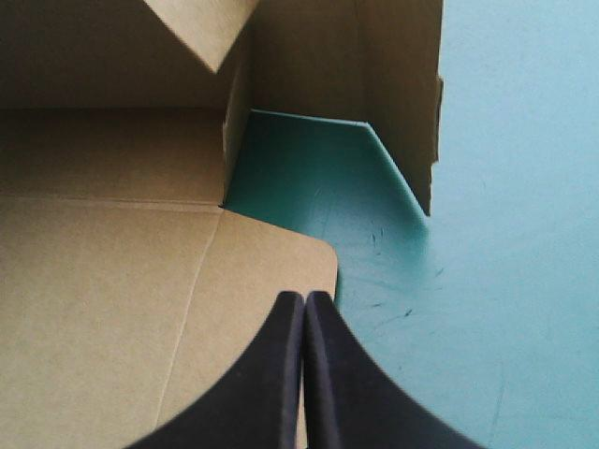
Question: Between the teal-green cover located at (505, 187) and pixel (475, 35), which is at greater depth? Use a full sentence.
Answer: Of the teal-green cover located at (505, 187) and pixel (475, 35), the camera is farther from pixel (475, 35).

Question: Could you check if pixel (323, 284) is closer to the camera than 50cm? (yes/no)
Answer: yes

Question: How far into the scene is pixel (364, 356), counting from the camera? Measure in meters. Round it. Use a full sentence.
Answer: The depth of pixel (364, 356) is 0.09m.

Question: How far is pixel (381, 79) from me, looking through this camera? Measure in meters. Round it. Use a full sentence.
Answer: Pixel (381, 79) lies at roughly 0.30m from the camera.

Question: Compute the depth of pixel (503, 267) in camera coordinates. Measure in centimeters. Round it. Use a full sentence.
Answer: Along the camera's viewing axis, pixel (503, 267) is 29cm out.

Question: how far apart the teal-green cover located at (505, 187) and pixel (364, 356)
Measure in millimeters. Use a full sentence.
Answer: The 3D distance between the teal-green cover located at (505, 187) and pixel (364, 356) comes to 265mm.

